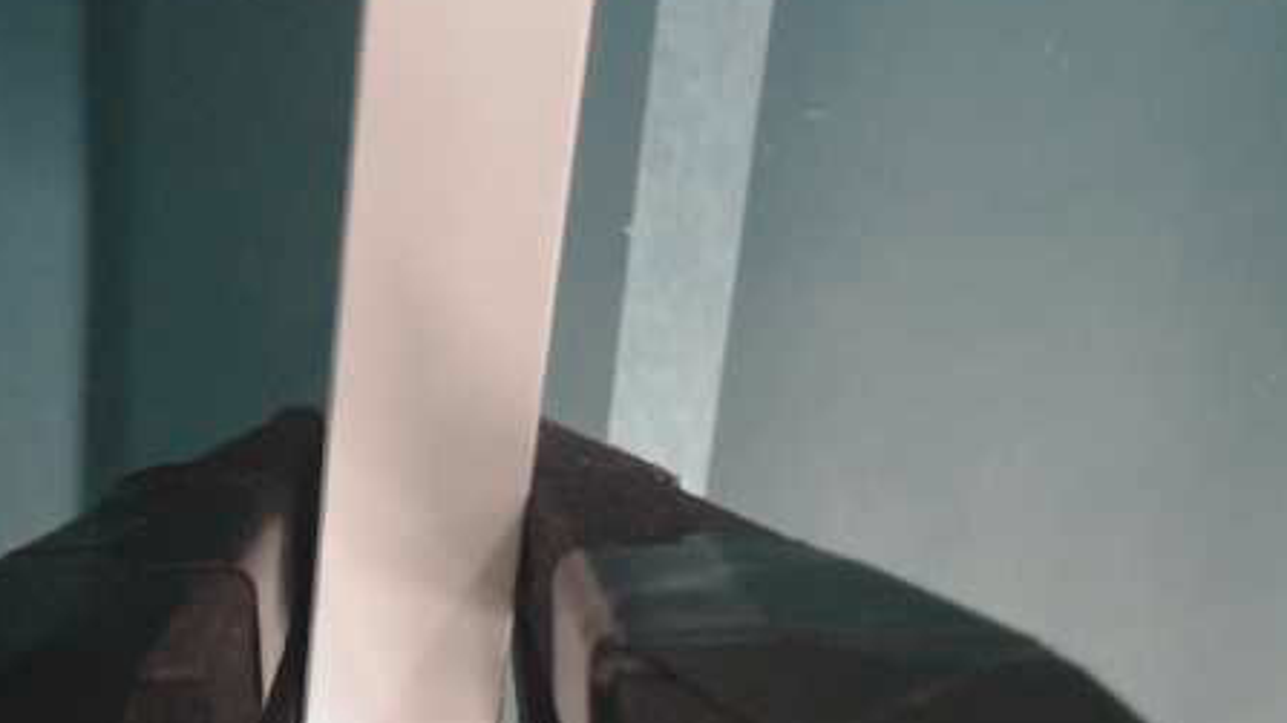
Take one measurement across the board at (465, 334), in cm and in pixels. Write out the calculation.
Physical size ≈ 1.5 cm
Opposite edges: (337, 318), (549, 345)
Size in pixels = √((549 − 337)² + (345 − 318)²) = 214 px
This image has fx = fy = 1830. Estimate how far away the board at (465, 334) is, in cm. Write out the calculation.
Distance from the camera = focal length × physical size / size in pixels = 1830 × 1.5 / 214 = 12.8 cm
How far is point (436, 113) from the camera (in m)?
0.126
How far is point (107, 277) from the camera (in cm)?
20.3
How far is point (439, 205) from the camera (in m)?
0.128
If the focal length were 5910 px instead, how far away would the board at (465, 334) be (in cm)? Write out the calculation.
Distance from the camera = focal length × physical size / size in pixels = 5910 × 1.5 / 214 = 41.4 cm
